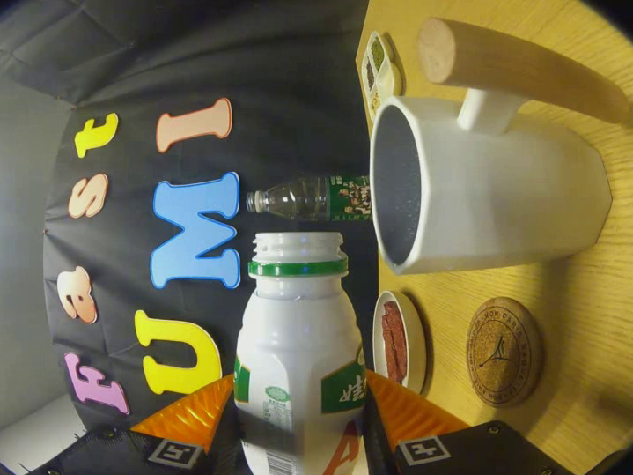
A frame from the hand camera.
Of the round cork coaster at pixel 504,351 and the spot at pixel 235,119, the one farther from the camera is the spot at pixel 235,119.
Of the spot at pixel 301,428 and the spot at pixel 172,327, the one farther from the camera is the spot at pixel 172,327.
Of the spot at pixel 500,382 and the spot at pixel 249,221, the one farther from the camera is the spot at pixel 249,221.
